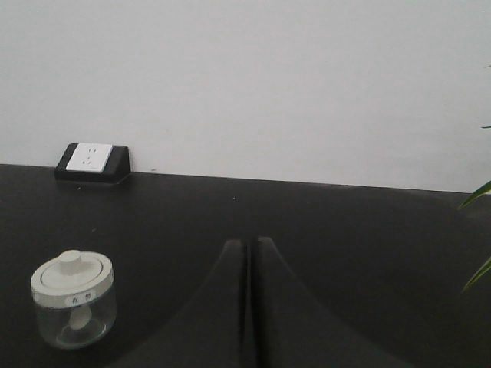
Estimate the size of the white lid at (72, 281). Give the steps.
Physical size ≈ 5.9 cm
Edge pixels: (65, 252), (78, 305)
Size in the image = √((78 - 65)² + (305 - 252)²) = 55 px
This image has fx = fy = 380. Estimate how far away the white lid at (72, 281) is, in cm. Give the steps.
Distance from the camera = focal length × physical size / size in the image = 380 × 5.9 / 55 = 40.8 cm
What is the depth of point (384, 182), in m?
0.907
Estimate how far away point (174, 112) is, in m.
0.896
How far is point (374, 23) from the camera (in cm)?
78.0
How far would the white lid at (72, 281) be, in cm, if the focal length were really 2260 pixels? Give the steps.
Distance from the camera = focal length × physical size / size in the image = 2260 × 5.9 / 55 = 242.4 cm
